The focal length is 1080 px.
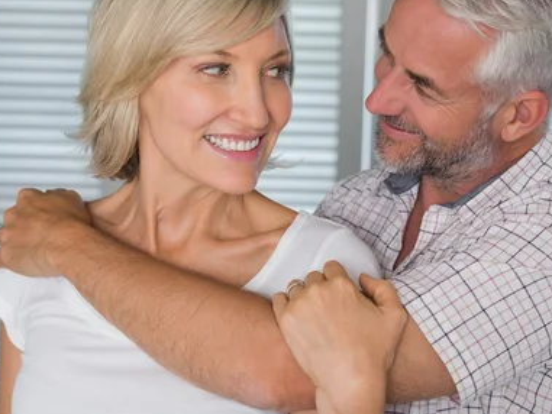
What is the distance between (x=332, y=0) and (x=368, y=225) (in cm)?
184

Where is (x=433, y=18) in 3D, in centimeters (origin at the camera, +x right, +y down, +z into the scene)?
(28, -33, 188)

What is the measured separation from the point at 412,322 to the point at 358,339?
0.44ft

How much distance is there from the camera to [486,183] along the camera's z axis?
185 centimetres

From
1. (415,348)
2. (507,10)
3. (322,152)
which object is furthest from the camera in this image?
(322,152)

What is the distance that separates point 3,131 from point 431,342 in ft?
8.56

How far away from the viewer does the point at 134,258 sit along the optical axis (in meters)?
1.62

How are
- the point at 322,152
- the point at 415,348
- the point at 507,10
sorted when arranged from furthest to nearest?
the point at 322,152 → the point at 507,10 → the point at 415,348

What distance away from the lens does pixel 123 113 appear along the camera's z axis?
5.71ft

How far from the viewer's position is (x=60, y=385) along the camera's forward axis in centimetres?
166

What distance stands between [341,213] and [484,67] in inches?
16.2

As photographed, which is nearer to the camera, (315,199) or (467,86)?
(467,86)

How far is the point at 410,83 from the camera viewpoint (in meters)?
1.93

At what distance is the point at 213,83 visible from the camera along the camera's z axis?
63.2 inches

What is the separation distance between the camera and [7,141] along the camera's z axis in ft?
12.5

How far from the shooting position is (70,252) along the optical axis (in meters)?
1.67

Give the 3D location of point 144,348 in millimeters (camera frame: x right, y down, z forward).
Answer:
(-186, 199, 1537)

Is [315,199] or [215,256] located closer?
[215,256]

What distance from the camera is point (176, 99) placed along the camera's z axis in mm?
1625

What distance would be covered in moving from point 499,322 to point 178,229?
563mm

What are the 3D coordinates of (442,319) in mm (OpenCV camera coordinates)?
(234, 158, 1511)

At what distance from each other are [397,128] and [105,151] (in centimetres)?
53
